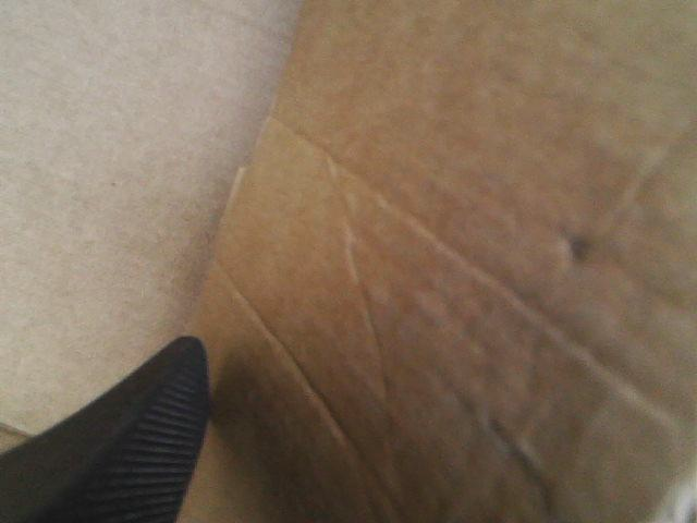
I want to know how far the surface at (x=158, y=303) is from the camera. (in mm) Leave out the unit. 165
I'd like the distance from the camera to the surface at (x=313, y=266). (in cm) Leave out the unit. 11.1
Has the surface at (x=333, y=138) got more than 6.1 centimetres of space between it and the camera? yep
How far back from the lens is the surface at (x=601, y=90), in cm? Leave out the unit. 7.4
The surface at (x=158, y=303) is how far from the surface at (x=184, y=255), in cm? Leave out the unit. 1.8
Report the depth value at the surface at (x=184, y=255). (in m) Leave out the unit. 0.161
